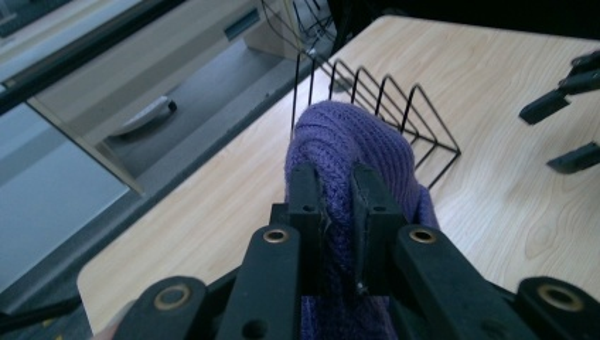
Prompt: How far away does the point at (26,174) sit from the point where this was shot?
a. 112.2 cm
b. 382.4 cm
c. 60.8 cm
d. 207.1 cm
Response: a

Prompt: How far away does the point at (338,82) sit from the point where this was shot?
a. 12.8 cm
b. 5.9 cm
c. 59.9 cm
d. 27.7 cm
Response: c

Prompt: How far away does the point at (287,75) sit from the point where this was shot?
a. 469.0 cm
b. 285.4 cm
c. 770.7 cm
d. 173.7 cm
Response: d

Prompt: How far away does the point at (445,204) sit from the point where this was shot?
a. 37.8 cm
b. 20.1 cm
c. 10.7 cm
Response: a

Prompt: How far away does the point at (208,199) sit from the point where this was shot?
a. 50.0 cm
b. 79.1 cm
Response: a

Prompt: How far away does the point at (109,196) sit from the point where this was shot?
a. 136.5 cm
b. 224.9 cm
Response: a

